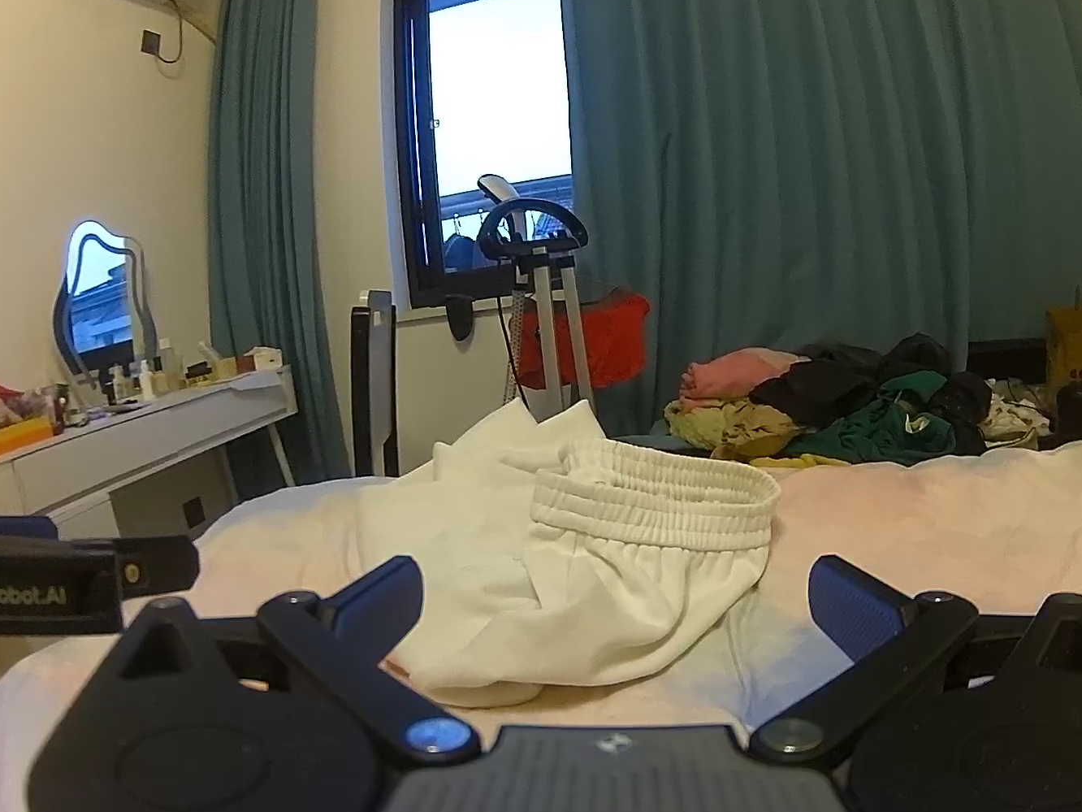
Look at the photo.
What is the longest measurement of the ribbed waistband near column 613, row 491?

close to 19.1 centimeters

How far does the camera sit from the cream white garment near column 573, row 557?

Estimated at 43.9 centimeters.

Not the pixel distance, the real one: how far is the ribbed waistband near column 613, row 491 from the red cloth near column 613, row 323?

It's about 94.2 centimeters.

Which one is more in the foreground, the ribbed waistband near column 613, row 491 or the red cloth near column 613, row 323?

The ribbed waistband sits closer.

